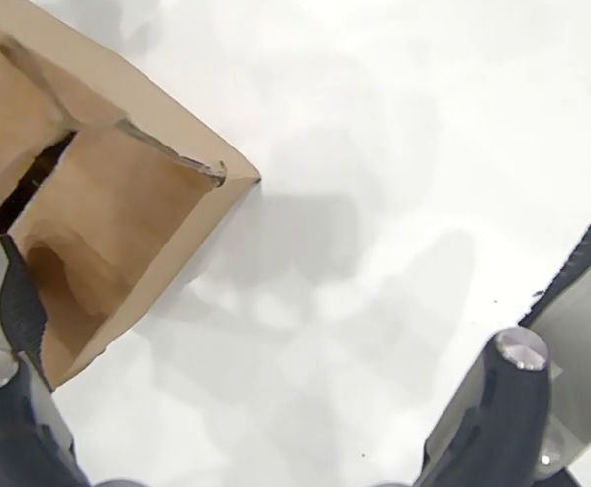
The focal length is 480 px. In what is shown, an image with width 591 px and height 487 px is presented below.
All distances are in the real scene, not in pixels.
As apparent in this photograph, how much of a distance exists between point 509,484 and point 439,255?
13.5 centimetres

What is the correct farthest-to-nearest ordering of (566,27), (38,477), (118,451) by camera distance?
(118,451) > (566,27) > (38,477)

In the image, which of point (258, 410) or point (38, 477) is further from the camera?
point (258, 410)

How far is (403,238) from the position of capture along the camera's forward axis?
19.7 centimetres

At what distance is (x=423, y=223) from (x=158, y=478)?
0.162m

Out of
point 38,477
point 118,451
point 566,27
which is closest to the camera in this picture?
point 38,477

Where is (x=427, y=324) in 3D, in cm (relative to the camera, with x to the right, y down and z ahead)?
(5.2, 3.3, 20.2)

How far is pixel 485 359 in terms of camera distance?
0.081 m

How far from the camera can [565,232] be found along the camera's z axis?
0.195m

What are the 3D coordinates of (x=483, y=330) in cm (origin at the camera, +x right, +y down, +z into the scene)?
(7.6, 3.5, 20.2)

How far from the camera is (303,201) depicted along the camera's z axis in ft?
0.642

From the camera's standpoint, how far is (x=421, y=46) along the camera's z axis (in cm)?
18.5

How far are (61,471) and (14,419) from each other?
0.012 metres

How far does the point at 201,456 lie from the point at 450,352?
0.118 meters

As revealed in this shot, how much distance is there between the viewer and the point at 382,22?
0.184 meters

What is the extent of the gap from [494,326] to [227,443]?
0.411ft

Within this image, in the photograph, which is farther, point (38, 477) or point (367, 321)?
point (367, 321)

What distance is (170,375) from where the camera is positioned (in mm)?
209

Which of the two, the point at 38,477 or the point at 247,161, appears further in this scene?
the point at 247,161

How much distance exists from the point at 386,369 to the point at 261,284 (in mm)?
64

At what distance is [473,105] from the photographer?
18.8 cm

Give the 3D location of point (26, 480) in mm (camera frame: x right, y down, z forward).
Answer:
(-38, 33, 65)

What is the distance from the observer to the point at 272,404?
21.0 centimetres
